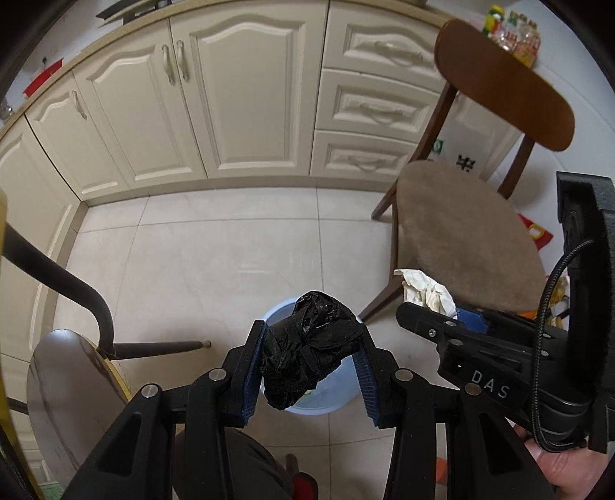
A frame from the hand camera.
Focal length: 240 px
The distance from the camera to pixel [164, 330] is 71.8 cm.
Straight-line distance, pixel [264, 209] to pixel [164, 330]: 58.5 cm.
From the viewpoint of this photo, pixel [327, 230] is 91.2 cm away.
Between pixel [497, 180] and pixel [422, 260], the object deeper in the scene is pixel [497, 180].
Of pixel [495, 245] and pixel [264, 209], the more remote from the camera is pixel [264, 209].
